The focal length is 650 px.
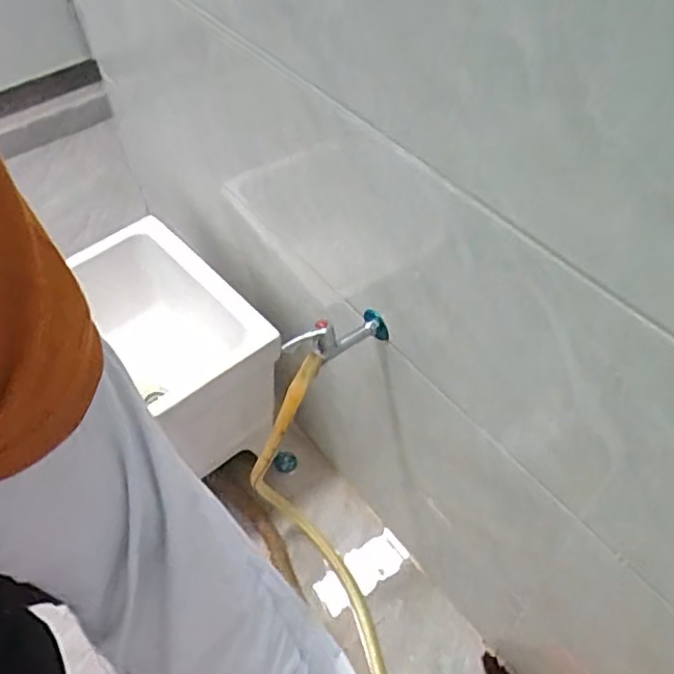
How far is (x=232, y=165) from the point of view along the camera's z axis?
1151mm

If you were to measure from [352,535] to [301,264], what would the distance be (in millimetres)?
626

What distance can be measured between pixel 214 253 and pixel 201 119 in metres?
0.31

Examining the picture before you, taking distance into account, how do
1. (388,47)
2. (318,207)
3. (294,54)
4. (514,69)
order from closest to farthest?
(514,69)
(388,47)
(294,54)
(318,207)

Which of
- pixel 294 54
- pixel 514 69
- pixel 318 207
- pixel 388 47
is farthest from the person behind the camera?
pixel 318 207

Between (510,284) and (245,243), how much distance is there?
2.364ft

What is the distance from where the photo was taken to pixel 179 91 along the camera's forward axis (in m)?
1.19

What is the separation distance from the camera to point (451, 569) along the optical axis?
3.928ft

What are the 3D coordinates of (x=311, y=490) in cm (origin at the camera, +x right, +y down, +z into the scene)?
(-5.5, 33.1, 140.8)

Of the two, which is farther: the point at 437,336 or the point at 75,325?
the point at 437,336

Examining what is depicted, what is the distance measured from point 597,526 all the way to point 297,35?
2.002 feet

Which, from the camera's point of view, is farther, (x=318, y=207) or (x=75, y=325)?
(x=318, y=207)

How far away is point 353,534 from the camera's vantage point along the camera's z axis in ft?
4.47

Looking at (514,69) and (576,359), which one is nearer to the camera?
(514,69)

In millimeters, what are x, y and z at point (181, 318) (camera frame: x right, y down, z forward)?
(-281, -33, 1180)

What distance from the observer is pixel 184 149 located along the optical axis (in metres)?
1.28

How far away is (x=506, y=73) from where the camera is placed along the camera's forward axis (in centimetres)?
45.1

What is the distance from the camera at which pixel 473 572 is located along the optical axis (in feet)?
3.83

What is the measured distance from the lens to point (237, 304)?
1131 mm

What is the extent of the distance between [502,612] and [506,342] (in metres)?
0.66

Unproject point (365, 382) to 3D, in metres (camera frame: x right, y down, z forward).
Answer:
(0.047, 0.075, 1.077)

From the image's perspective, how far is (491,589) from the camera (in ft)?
3.75

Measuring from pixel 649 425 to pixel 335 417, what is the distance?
0.77 meters
